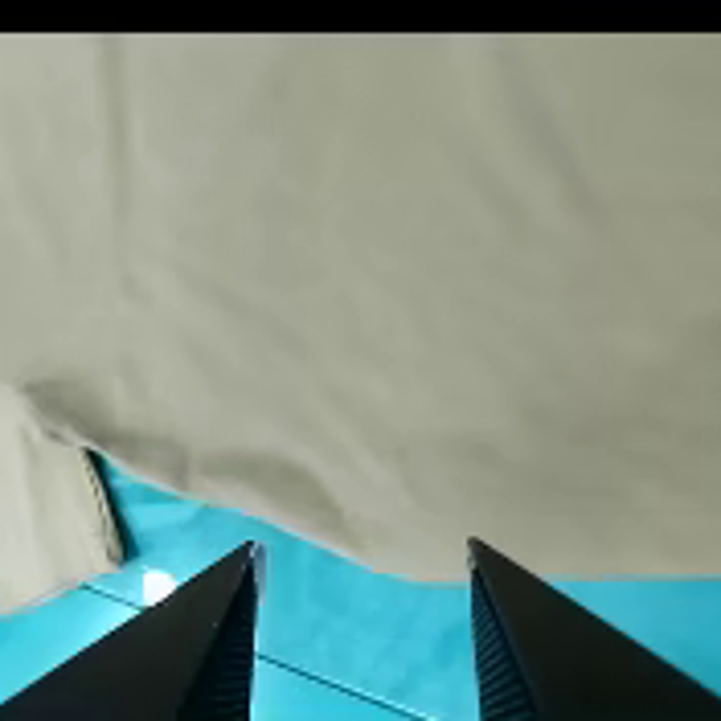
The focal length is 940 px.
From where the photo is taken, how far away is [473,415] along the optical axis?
0.34 metres

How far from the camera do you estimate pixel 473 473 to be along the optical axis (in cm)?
34.7

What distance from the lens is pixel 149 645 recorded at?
4.63 inches

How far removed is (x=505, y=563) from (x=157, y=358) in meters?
0.30

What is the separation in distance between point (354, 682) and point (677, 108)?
0.28m

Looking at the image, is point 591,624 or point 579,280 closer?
point 591,624

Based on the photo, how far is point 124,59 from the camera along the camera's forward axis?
39.0cm

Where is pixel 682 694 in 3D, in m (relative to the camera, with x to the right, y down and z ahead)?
(0.039, 0.040, 0.113)

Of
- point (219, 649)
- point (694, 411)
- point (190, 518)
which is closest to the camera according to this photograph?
point (219, 649)

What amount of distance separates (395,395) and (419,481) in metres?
0.04

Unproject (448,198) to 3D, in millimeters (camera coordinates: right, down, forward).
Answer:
(29, -53, 317)

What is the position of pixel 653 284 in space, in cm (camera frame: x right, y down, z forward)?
(8.7, -2.2, 28.6)

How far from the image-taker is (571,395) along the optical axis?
314mm

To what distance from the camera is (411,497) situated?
368 millimetres

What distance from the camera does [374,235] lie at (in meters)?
0.34

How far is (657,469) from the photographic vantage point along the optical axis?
305 millimetres

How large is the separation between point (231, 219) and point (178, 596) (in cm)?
26.4

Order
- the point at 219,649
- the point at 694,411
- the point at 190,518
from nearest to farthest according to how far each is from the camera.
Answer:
the point at 219,649 → the point at 694,411 → the point at 190,518

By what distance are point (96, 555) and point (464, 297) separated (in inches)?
11.42

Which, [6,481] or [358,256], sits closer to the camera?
[358,256]

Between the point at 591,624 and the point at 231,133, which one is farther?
the point at 231,133

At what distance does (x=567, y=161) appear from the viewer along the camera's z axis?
0.947ft

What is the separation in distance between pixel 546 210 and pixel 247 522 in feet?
0.71
